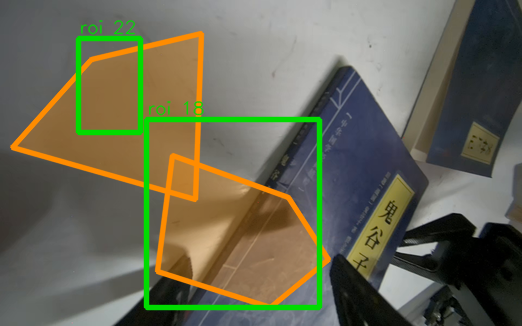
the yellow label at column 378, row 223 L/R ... Right.
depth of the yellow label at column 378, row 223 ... 137 millimeters.
